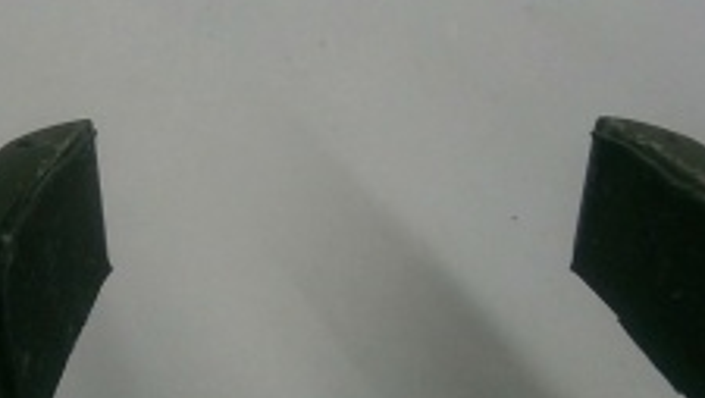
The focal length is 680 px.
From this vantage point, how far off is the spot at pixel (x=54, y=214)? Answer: 8.4 centimetres
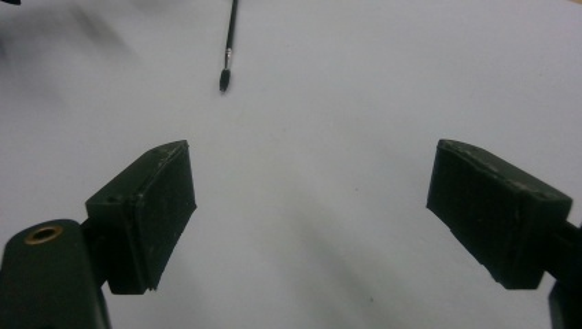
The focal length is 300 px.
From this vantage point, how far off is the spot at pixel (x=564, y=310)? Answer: 6.3 centimetres
